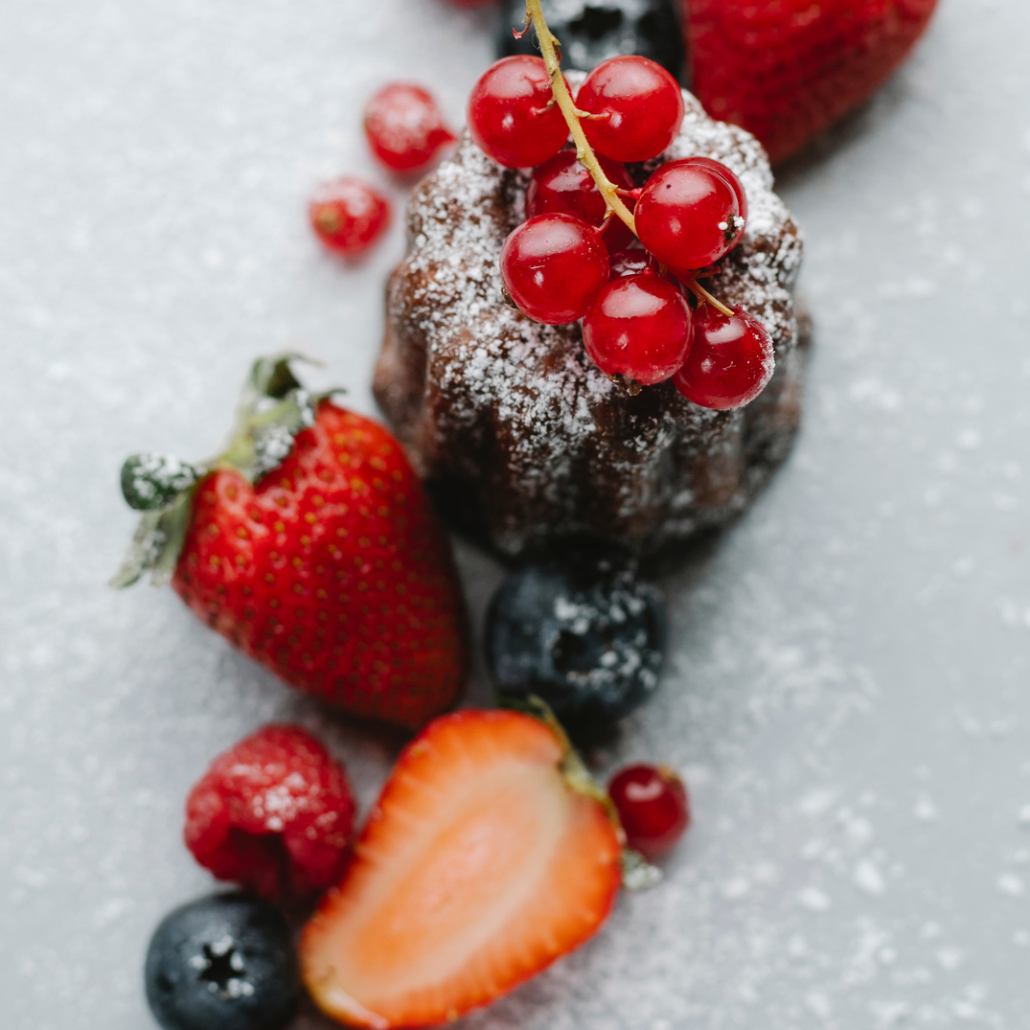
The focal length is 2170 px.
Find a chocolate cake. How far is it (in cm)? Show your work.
Pixel: (546, 387)
Endpoints: (383, 349), (797, 406)
Apparent size = sqrt((797 - 383)^2 + (406 - 349)^2) = 418 px
True size ≈ 3.7 cm
Distance = focal length * true size / apparent size = 2170 * 3.7 / 418 = 19.2 cm
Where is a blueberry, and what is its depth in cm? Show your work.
Pixel: (579, 640)
Endpoints: (492, 602), (658, 676)
Apparent size = sqrt((658 - 492)^2 + (676 - 602)^2) = 182 px
True size ≈ 1.7 cm
Distance = focal length * true size / apparent size = 2170 * 1.7 / 182 = 20.3 cm
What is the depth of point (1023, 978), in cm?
20.7
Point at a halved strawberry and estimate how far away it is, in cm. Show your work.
Pixel: (463, 876)
Endpoints: (339, 1018), (567, 748)
Apparent size = sqrt((567 - 339)^2 + (1018 - 748)^2) = 353 px
True size ≈ 3.2 cm
Distance = focal length * true size / apparent size = 2170 * 3.2 / 353 = 19.7 cm
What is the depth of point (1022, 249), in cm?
22.1
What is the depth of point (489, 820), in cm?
19.8
